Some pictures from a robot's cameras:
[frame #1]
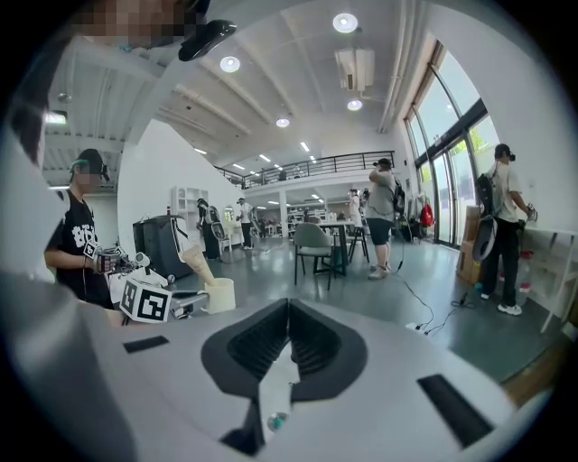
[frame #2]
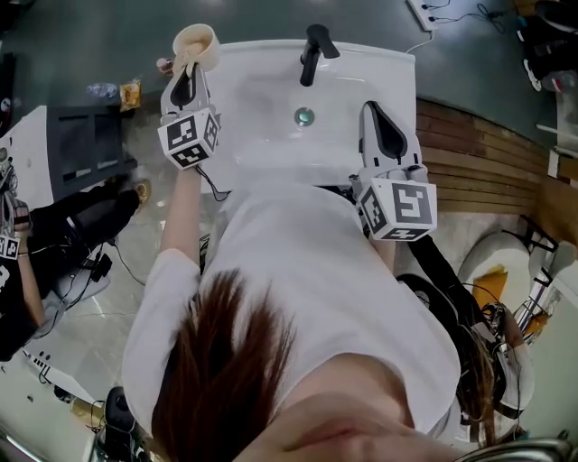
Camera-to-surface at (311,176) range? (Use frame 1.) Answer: 19.6 ft
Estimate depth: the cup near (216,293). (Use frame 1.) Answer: 1.0 ft
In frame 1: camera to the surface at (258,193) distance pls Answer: 23.5 ft
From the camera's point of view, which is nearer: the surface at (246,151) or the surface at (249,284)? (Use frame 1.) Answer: The surface at (249,284)
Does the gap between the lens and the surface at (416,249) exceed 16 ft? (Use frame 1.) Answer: No
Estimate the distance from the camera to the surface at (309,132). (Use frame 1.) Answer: 19.6 ft
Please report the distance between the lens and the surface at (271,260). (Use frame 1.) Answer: 9.7 ft
